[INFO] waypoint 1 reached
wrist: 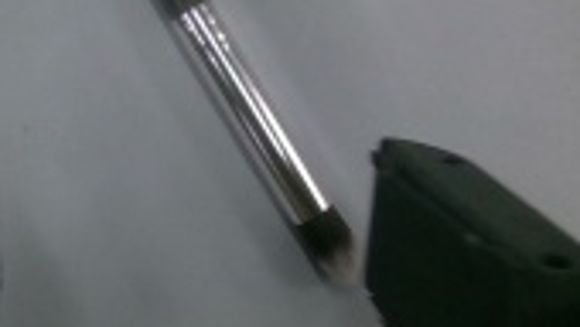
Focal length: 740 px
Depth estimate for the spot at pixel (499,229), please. approx. 81 mm
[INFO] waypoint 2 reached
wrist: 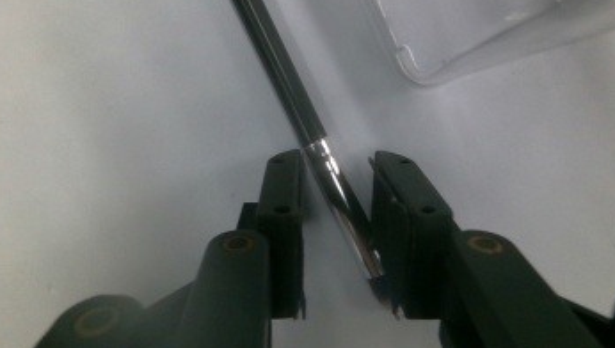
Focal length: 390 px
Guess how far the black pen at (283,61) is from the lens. approx. 103 mm
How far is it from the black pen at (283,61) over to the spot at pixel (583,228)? approx. 97 mm
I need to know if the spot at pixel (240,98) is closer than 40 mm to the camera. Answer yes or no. no
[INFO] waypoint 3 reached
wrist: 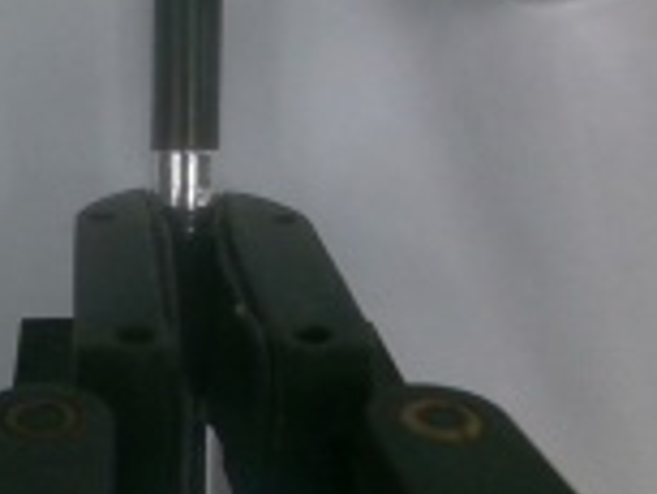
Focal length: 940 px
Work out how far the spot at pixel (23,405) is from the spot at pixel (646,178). approx. 85 mm
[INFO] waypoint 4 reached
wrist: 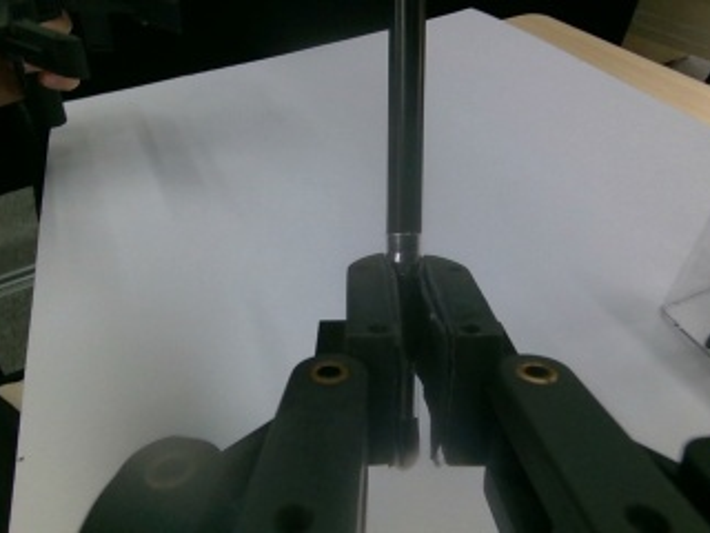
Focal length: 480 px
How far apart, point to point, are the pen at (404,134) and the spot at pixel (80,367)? approx. 248 mm
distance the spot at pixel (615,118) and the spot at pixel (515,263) approx. 196 mm
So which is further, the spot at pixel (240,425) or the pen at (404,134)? the spot at pixel (240,425)
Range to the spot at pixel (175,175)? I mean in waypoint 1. approx. 130 mm
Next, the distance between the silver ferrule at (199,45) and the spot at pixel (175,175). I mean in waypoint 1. approx. 23 mm
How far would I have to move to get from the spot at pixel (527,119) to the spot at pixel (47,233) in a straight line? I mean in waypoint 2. approx. 141 mm
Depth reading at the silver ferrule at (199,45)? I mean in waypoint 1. approx. 129 mm
